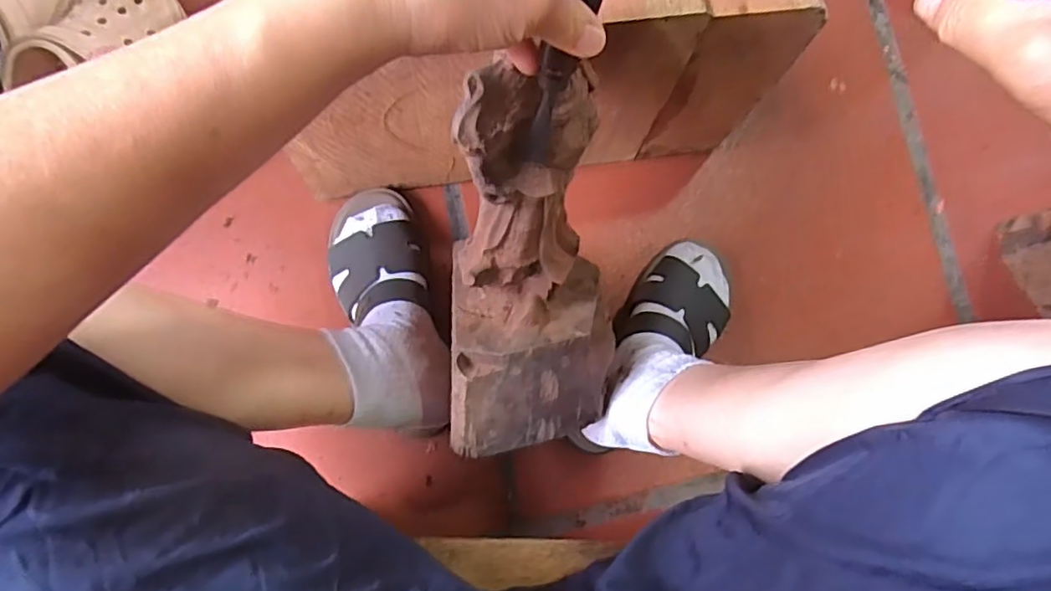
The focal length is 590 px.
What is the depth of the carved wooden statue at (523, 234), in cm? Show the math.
Edge pixels: (503, 59), (500, 453)
True size: about 28.0 cm
Size in pixels = sqrt((503 - 500)^2 + (453 - 59)^2) = 394 px
Depth = focal length * true size / size in pixels = 590 * 28.0 / 394 = 41.9 cm
